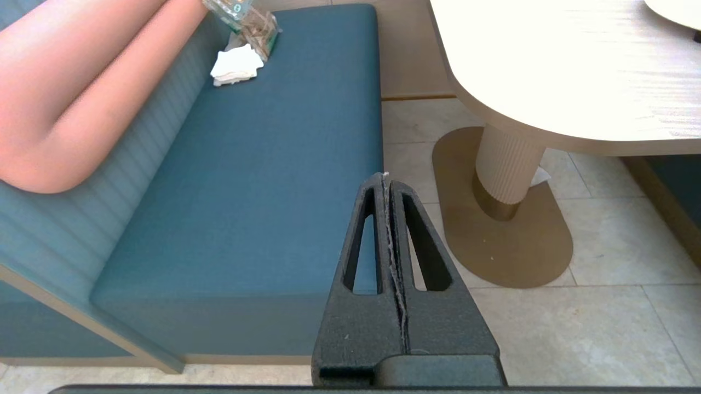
**Question:** What's the z-distance of the point at (188, 49) from the camera?
**Answer:** Approximately 95.9 centimetres.

**Question:** distance from camera to the point at (598, 215)?
**Answer:** Approximately 118.1 centimetres.

**Question:** What's the depth to the point at (137, 363)?
**Answer:** Approximately 91.9 centimetres.

**Question:** How much farther from the camera is the point at (202, 273) than the point at (558, 50)?
**Answer:** Approximately 15.8 centimetres.

